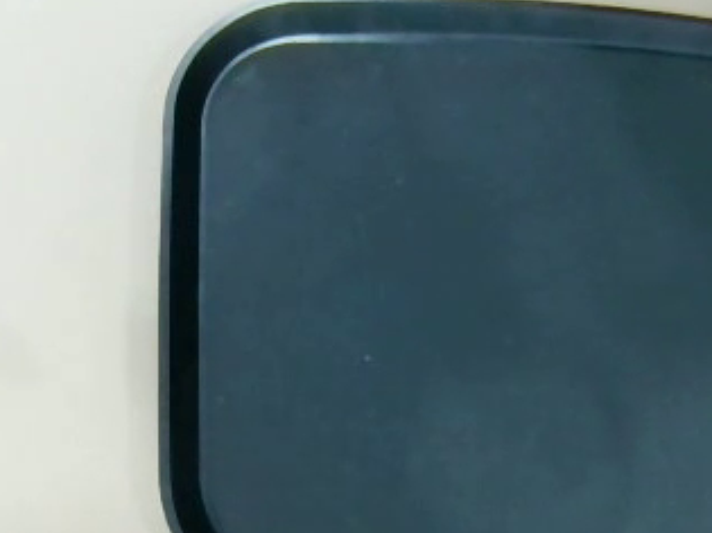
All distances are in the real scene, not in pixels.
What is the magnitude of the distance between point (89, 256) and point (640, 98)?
260 mm

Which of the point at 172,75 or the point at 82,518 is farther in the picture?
the point at 172,75

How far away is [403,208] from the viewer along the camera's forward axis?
1.136 feet

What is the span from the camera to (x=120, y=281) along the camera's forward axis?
336mm

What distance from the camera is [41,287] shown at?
1.095 feet

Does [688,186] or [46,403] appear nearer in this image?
[46,403]

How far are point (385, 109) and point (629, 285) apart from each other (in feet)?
0.43

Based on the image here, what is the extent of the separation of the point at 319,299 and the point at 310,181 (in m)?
0.05

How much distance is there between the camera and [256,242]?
1.113 ft

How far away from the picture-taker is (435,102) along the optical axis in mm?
360

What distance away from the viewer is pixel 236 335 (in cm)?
32.9

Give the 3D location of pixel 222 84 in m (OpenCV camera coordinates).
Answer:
(-0.059, -0.082, 0.358)

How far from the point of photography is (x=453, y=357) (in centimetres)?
33.1

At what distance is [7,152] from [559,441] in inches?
10.76

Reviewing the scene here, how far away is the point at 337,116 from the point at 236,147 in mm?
46

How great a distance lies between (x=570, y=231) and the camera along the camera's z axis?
348mm

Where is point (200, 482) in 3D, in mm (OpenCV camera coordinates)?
(-62, 85, 313)

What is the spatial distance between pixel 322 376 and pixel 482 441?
0.07 meters

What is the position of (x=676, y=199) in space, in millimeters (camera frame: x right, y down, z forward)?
(146, -33, 355)

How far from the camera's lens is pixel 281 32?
36.3cm

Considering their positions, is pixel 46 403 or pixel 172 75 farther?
pixel 172 75
